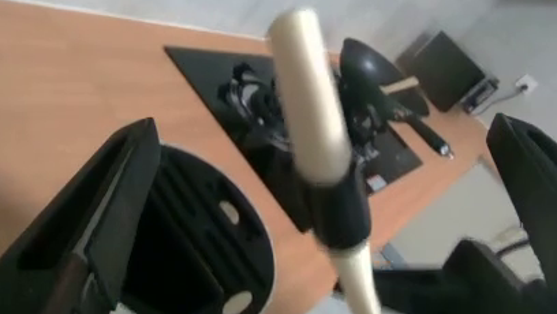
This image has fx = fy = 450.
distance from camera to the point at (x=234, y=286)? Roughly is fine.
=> 0.28 m
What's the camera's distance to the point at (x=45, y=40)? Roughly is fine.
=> 0.60 m
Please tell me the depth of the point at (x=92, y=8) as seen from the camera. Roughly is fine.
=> 0.74 m
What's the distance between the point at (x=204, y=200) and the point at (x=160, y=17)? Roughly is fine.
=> 0.66 m
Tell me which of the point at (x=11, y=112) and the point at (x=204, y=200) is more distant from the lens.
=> The point at (x=11, y=112)
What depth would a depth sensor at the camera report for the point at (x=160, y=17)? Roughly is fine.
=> 0.86 m
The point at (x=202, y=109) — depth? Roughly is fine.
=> 0.76 m
